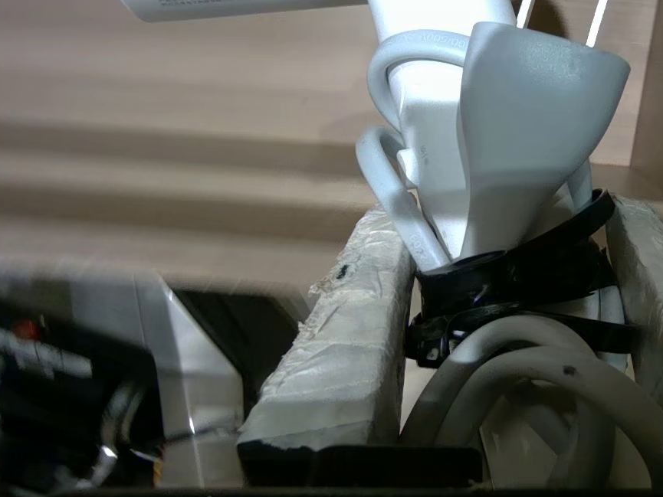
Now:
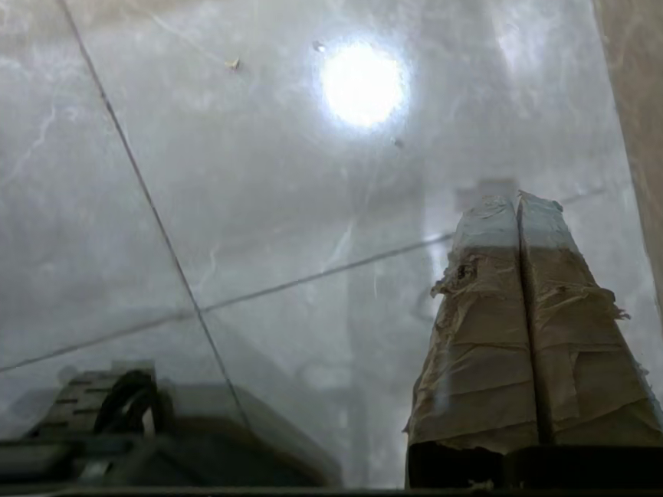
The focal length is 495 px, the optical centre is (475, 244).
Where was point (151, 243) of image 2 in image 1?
hidden
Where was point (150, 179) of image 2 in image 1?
hidden
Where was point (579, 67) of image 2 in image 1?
hidden
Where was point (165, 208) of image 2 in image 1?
hidden
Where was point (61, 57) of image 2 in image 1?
out of view
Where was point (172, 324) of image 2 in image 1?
hidden
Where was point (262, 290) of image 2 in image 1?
hidden
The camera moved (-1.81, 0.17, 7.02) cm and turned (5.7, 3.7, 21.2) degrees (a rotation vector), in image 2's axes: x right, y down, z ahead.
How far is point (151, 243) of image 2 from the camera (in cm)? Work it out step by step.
Same point in image 1: hidden, so can't triangulate
Estimated depth ≈ 57.8 cm
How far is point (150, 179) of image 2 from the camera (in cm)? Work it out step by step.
Same point in image 1: hidden, so can't triangulate
Estimated depth ≈ 56.3 cm
